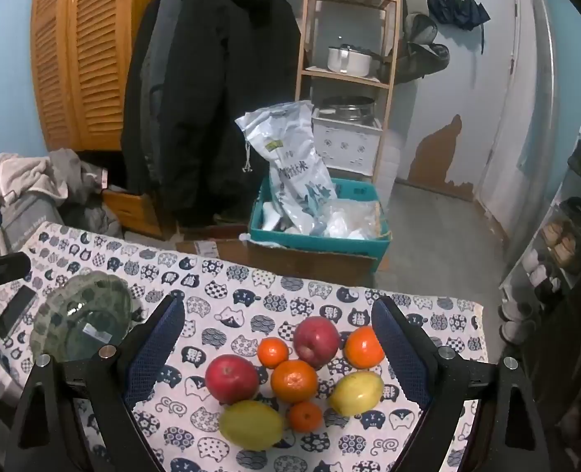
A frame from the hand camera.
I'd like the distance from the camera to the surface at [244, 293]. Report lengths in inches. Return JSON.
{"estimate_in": 17.2}

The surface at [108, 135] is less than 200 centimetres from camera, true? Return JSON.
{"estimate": true}

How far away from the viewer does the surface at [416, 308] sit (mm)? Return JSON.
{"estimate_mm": 413}

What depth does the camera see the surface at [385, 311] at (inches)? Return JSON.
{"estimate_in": 3.9}

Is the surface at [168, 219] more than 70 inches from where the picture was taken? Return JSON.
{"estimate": false}

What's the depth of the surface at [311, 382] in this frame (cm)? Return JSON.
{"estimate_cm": 29.8}

